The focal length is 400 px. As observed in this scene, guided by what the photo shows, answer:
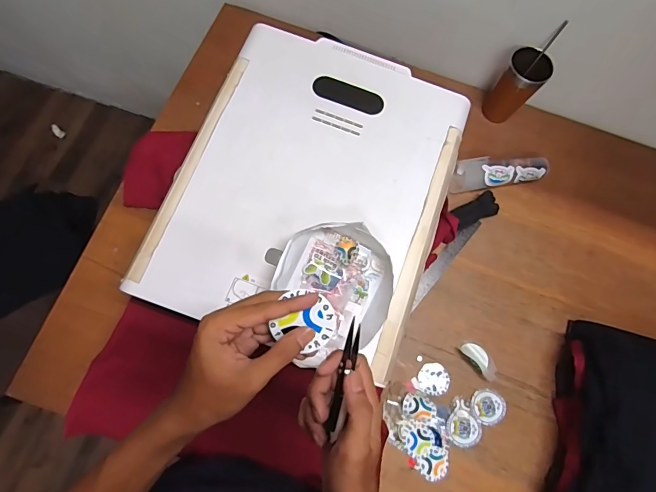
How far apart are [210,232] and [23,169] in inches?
57.25

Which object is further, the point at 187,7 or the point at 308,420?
the point at 187,7

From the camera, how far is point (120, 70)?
1712 mm

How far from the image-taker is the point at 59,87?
171.7 cm

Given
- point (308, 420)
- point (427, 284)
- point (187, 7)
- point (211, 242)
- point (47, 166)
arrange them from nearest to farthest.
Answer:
point (308, 420) → point (211, 242) → point (427, 284) → point (47, 166) → point (187, 7)

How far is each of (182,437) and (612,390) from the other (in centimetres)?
64.7

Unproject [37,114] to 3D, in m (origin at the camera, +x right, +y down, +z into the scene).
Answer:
(-1.196, -0.543, 1.643)

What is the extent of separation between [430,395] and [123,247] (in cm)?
61.7

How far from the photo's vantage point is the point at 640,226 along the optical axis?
2.791 feet

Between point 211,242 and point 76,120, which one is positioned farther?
point 76,120

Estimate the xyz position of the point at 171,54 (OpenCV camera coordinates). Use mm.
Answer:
(-703, -860, 1797)

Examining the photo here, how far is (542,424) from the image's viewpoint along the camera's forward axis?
70.9cm

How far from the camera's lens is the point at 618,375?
0.635 metres

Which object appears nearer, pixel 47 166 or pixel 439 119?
pixel 439 119

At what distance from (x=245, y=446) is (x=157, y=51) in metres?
1.706

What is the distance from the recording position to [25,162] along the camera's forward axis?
1.579 m

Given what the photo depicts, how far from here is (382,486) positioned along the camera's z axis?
0.666m

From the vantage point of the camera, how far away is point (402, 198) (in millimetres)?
629

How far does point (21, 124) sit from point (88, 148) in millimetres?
289

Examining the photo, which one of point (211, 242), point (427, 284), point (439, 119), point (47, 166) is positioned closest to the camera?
point (211, 242)

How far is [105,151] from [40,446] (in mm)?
1088

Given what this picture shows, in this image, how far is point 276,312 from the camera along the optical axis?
0.343 m

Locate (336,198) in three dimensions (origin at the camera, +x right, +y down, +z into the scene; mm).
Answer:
(14, -74, 618)
